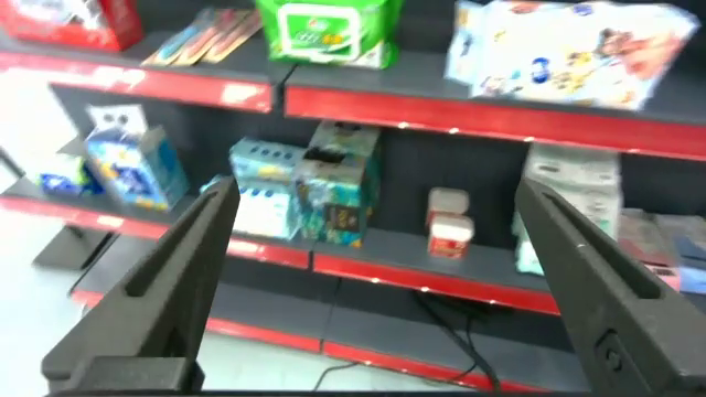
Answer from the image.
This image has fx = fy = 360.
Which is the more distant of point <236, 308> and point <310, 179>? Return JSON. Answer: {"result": "point <236, 308>"}
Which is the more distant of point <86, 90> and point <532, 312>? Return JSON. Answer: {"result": "point <532, 312>"}
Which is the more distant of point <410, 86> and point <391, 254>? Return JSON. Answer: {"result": "point <391, 254>"}
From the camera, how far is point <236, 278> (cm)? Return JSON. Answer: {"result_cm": 110.5}
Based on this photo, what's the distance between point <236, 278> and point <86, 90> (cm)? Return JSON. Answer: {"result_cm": 63.2}
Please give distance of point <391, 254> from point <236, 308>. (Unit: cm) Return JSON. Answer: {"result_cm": 52.9}
